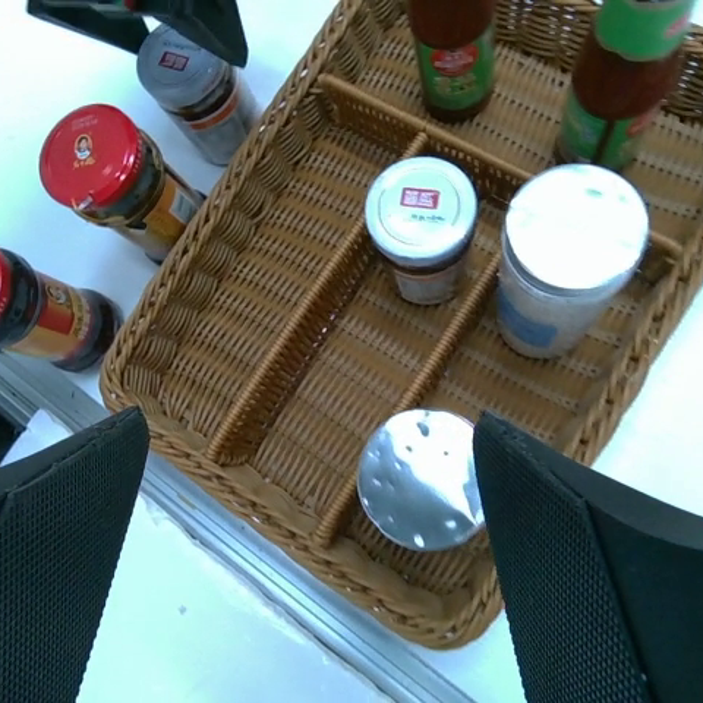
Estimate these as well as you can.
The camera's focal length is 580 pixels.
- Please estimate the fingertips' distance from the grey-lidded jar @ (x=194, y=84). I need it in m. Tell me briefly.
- 0.315 meters.
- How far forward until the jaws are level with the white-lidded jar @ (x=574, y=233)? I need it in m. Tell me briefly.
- Close to 0.112 meters.
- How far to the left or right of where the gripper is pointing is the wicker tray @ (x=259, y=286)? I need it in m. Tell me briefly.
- Around 0.050 meters left.
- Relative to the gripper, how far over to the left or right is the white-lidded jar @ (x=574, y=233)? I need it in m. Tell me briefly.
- 0.107 meters right, more or less.
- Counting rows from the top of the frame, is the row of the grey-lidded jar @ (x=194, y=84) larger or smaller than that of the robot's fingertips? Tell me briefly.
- The row number is smaller for the grey-lidded jar @ (x=194, y=84).
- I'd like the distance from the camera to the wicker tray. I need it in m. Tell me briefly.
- Depth: 0.434 meters.
